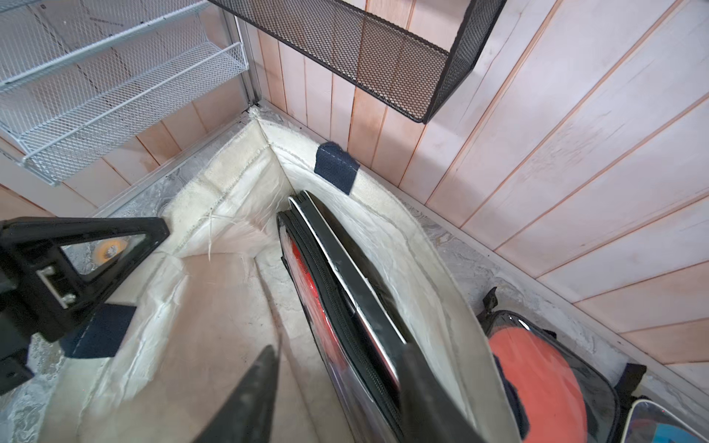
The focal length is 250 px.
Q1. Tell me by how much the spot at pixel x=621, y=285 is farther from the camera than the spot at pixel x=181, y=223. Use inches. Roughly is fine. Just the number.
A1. 6

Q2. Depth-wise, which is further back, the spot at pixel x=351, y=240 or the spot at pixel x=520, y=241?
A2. spot at pixel x=520, y=241

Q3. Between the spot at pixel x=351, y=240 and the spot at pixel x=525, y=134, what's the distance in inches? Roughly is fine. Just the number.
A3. 10

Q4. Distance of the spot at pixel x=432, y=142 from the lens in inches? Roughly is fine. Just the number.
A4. 16

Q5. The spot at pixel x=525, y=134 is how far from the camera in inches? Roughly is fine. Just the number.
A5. 12

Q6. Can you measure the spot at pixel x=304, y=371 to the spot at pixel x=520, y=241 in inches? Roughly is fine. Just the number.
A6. 16

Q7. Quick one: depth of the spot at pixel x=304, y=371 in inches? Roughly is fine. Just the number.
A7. 13

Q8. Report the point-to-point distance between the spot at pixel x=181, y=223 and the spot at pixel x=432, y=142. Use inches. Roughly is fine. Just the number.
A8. 15

